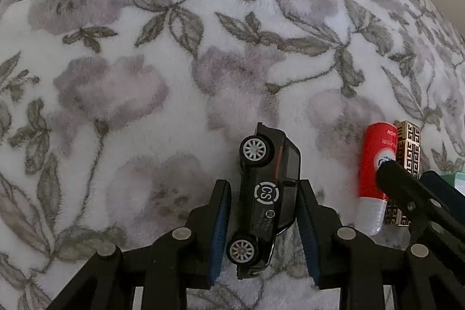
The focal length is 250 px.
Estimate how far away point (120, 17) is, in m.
0.128
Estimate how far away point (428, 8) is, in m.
0.282
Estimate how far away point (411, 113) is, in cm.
19.3
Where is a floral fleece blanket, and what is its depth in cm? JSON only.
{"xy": [121, 20], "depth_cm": 12.8}
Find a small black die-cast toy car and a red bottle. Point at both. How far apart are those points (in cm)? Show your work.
Small black die-cast toy car: at (270, 159), depth ~ 10.6 cm
Red bottle: at (380, 138), depth ~ 15.3 cm
Difference across the image ~ 7.7 cm
Depth difference = 15.3 - 10.6 = 4.7 cm
Distance = sqrt(difference across the image**2 + depth difference**2) = sqrt(7.7**2 + 4.7**2) = 9.0 cm
